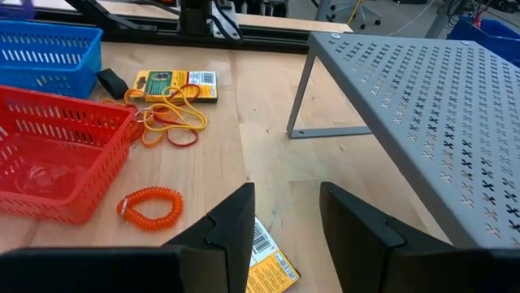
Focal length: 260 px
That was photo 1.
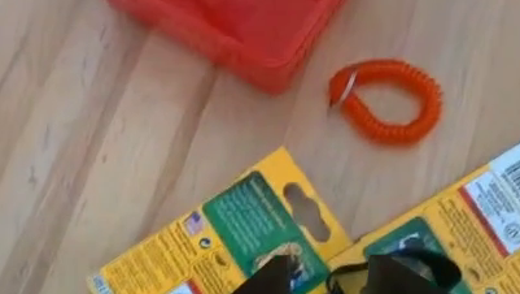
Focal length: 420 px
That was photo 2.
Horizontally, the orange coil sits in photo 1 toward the left.
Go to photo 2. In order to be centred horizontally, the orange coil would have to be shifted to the left.
